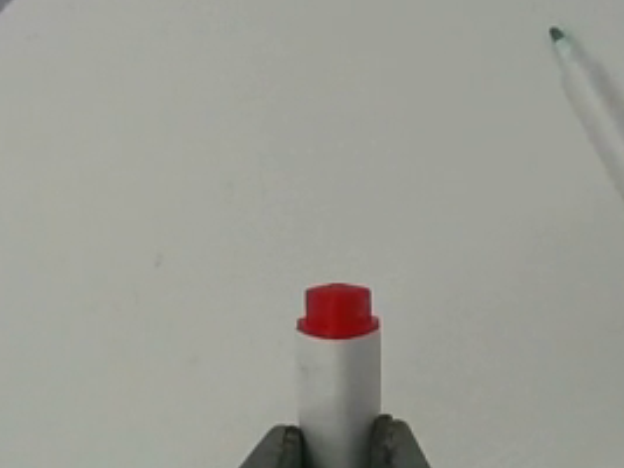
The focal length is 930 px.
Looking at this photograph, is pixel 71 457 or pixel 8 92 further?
pixel 8 92

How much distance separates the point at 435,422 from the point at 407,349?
0.028 m

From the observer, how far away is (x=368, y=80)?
1.200 feet

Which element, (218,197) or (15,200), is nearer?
(218,197)

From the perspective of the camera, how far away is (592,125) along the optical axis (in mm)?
308

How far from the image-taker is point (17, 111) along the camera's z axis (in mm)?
477

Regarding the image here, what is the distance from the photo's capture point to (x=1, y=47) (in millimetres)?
498

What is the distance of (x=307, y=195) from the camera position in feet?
1.198

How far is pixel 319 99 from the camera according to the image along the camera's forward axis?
37.6 cm

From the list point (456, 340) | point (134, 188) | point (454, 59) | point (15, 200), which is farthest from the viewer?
point (15, 200)

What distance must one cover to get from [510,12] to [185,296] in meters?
0.168

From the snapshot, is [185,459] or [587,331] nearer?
[587,331]

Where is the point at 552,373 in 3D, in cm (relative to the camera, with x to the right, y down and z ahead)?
(7.8, 4.5, 29.0)

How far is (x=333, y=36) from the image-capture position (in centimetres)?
38.2

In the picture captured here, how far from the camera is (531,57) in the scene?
1.084 ft

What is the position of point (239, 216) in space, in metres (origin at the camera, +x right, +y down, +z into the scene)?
(-0.029, -0.006, 0.380)

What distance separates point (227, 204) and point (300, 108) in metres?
0.049

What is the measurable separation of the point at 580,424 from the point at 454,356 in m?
0.050

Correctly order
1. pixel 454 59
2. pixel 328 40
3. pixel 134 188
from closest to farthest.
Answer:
pixel 454 59 < pixel 328 40 < pixel 134 188

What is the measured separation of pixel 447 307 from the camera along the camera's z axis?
317mm

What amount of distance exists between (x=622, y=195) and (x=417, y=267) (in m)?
0.075

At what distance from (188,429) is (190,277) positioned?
6.3cm

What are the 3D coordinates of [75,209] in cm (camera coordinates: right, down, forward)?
(-10.7, -1.0, 43.3)
